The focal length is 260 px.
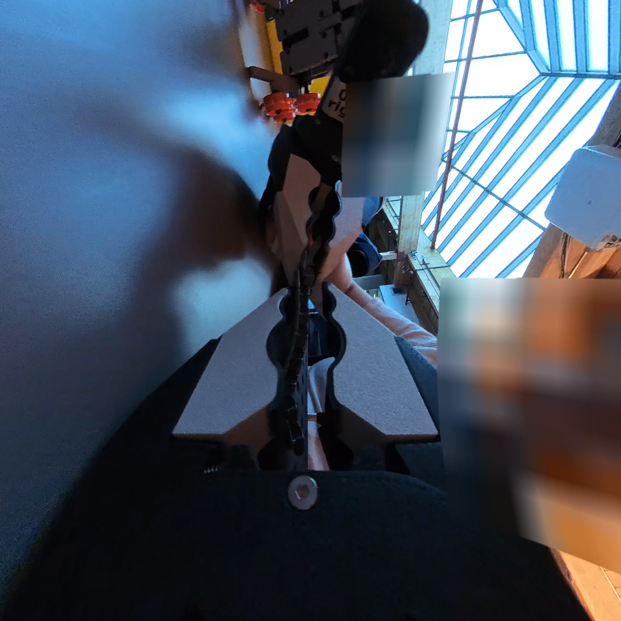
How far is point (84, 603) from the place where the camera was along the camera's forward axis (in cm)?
3.8

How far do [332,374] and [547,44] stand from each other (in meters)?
7.992

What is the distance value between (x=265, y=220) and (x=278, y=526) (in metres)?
0.220

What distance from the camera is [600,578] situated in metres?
2.404

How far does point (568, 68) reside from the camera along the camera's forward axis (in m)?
4.574

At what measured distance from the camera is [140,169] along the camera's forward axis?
90 mm

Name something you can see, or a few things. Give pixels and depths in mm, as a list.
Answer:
- black studded strip [297, 353]: 127 mm

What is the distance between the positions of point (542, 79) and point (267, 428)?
7991 mm

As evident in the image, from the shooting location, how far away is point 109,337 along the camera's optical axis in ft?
0.231

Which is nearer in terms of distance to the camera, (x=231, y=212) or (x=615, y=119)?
(x=231, y=212)

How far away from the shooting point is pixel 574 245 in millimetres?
2375

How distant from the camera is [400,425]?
0.217ft

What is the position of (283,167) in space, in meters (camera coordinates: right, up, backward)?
(-0.018, 0.098, -0.177)

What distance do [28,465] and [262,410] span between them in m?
0.045

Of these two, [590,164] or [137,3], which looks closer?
[137,3]

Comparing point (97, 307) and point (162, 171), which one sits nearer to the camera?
point (97, 307)

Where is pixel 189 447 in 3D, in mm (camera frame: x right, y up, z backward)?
(-29, -33, -62)

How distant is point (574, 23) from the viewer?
13.849ft
